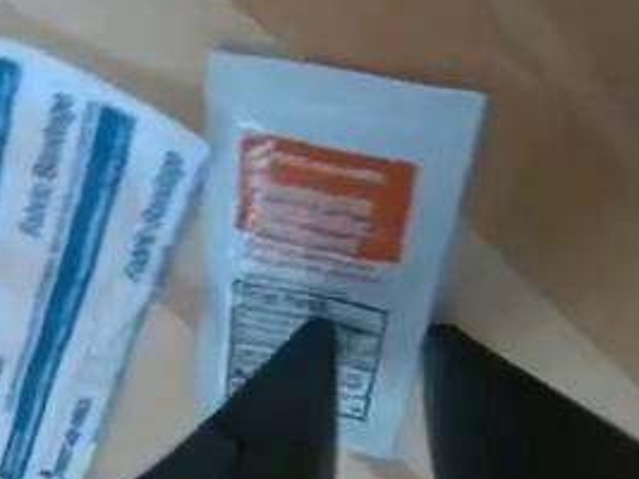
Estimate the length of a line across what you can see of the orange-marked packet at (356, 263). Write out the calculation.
Actual size ≈ 3.4 cm
Edges: (201, 236), (441, 278)
Size in pixels = √((441 - 201)² + (278 - 236)²) = 244 px
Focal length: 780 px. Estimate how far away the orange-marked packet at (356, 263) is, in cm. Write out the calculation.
Distance = focal length × actual size / size in pixels = 780 × 3.4 / 244 = 10.9 cm
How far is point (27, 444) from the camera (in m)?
0.133
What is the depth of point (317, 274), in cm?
11.0
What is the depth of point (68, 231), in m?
0.114
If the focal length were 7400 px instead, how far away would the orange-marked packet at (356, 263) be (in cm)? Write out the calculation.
Distance = focal length × actual size / size in pixels = 7400 × 3.4 / 244 = 103.1 cm
